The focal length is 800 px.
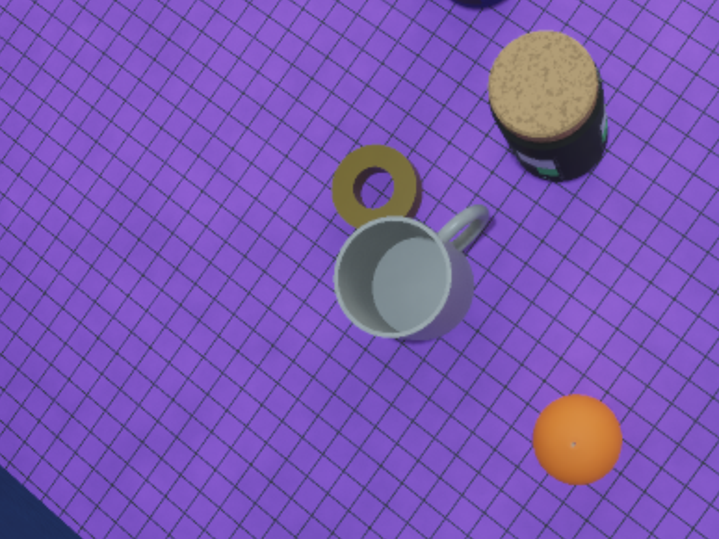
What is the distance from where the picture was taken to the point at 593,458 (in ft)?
1.642

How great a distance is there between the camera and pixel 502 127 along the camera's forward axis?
49.9 centimetres

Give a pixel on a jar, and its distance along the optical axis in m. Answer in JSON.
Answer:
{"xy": [549, 105], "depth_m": 0.472}

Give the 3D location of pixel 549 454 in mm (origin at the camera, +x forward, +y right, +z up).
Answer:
(512, 124, -122)

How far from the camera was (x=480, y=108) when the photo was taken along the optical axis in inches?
23.95

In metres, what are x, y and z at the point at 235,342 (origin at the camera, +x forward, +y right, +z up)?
(0.654, -0.094, -0.058)

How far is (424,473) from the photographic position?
0.592 m

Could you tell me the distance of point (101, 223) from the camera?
0.705 m

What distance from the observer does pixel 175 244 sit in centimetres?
68.1

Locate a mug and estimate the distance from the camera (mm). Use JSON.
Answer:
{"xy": [407, 276], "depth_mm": 609}

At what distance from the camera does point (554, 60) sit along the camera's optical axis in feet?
1.555

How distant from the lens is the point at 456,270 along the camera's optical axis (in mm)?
539
